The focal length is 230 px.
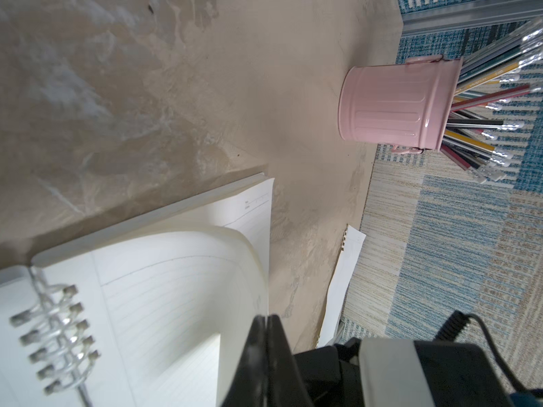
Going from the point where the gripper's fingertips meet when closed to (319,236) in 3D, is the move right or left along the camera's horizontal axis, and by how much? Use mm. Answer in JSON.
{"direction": "right", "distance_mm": 70}

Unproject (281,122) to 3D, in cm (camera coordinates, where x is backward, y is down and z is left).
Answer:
(-19.7, -6.6, -0.8)

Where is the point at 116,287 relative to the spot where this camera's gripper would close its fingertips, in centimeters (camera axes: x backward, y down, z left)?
(-1.5, -1.0, 7.5)

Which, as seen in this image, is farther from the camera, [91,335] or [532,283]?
[532,283]

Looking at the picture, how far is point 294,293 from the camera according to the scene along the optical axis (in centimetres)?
30.5

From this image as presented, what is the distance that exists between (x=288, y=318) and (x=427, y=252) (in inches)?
16.35

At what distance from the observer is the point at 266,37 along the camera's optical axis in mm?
159

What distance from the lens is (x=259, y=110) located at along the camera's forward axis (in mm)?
170

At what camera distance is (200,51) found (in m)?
0.12

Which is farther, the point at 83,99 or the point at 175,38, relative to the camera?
the point at 175,38

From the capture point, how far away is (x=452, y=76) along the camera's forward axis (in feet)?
0.74

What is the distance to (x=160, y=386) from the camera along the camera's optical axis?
0.481 ft

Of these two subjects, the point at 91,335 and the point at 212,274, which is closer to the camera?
the point at 91,335

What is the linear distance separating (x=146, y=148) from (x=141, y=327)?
0.09 m

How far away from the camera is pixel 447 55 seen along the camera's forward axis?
0.47m

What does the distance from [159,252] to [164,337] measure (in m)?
0.05

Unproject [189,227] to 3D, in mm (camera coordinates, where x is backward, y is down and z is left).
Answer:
(-140, 14, 51)

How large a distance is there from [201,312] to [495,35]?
2.150 feet

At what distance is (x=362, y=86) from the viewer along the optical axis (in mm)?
271

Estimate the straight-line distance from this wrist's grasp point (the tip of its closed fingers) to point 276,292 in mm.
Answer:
172

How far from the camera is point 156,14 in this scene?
0.10m

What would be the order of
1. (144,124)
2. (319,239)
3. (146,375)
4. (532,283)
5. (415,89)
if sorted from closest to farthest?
(144,124) < (146,375) < (415,89) < (319,239) < (532,283)

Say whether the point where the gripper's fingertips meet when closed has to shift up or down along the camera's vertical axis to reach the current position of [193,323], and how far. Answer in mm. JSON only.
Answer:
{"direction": "down", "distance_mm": 28}

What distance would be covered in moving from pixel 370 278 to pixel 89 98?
0.67 metres

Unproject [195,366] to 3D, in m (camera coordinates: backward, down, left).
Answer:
(-0.168, 0.111, 0.056)

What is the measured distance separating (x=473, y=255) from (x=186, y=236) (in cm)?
60.4

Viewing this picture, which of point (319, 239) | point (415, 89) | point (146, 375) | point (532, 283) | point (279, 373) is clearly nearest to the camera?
point (279, 373)
